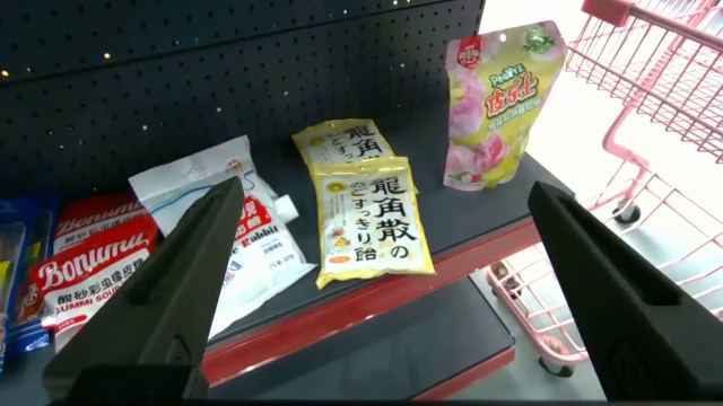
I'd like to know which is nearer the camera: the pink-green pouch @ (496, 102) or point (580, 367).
the pink-green pouch @ (496, 102)
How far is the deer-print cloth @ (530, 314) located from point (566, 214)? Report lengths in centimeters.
There isn't a deer-print cloth in this view.
